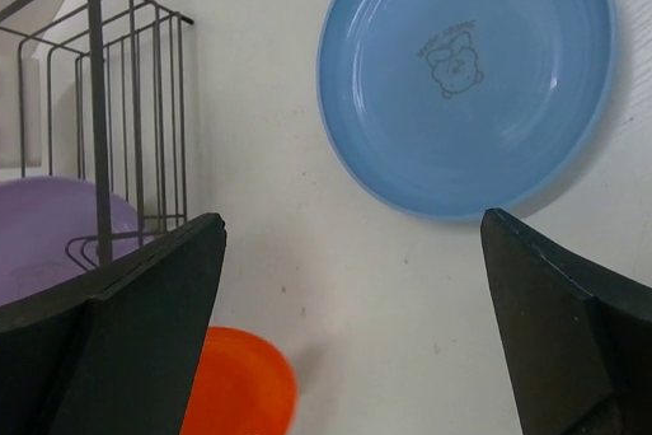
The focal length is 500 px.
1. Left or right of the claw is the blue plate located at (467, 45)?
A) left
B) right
B
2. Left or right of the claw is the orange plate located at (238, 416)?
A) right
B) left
B
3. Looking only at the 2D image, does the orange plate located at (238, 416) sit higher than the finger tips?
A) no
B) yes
A
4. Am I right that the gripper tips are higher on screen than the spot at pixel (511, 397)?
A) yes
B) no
A
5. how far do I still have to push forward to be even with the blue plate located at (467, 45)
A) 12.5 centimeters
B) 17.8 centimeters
B
